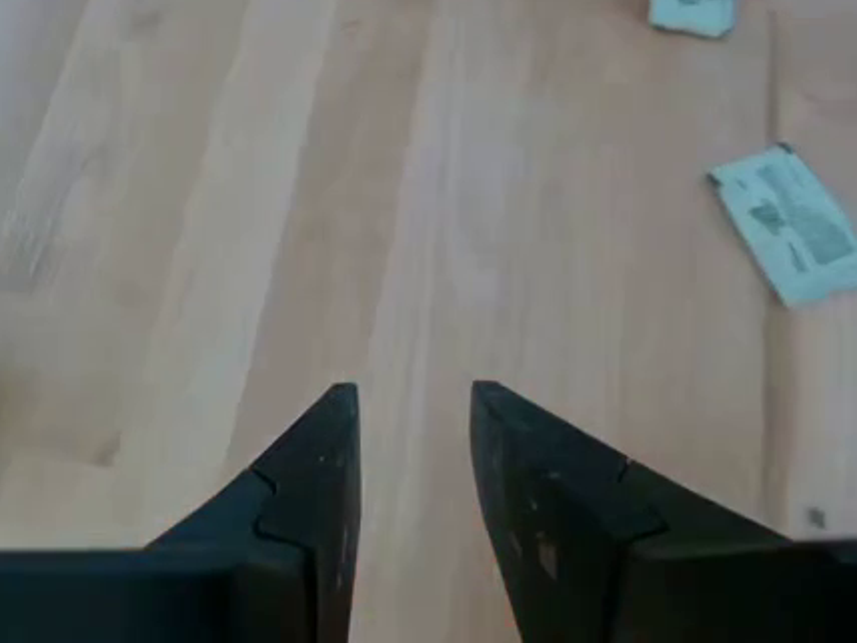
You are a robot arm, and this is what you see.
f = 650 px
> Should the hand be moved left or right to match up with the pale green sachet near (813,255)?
right
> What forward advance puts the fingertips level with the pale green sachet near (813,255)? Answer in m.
0.124
